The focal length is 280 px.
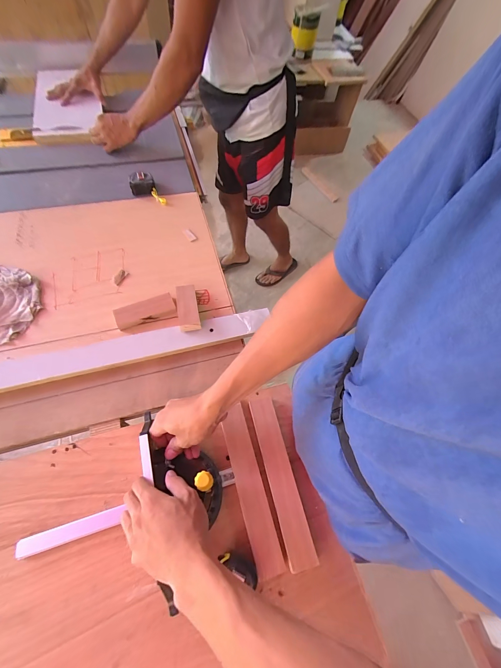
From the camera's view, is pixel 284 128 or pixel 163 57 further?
pixel 284 128

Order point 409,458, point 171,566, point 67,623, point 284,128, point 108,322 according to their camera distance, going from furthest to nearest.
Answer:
1. point 284,128
2. point 108,322
3. point 67,623
4. point 171,566
5. point 409,458

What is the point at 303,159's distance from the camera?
2219mm

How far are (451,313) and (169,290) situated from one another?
562mm

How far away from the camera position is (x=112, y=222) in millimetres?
728

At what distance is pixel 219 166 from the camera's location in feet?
3.818

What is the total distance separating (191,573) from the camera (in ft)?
0.979

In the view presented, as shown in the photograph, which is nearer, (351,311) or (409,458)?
(409,458)

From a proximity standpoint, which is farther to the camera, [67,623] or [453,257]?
[67,623]

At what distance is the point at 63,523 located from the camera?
16.89 inches

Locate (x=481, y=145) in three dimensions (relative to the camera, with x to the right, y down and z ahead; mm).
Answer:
(137, -112, 165)

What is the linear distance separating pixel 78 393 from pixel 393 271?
55.0cm

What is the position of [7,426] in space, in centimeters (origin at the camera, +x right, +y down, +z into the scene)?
(-42.2, 16.0, 48.6)

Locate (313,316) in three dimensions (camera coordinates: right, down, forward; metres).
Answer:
(0.074, -0.021, 0.327)

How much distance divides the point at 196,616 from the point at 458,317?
36.0 centimetres

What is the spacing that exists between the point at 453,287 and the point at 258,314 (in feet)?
1.389

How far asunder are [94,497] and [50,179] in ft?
2.743

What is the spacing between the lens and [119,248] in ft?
2.266

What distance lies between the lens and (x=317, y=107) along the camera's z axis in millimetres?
2211

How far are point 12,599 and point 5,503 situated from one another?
126mm

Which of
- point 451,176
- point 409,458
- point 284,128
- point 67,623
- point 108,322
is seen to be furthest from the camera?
point 284,128

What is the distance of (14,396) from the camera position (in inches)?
20.08

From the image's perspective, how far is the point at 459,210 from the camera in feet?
0.568
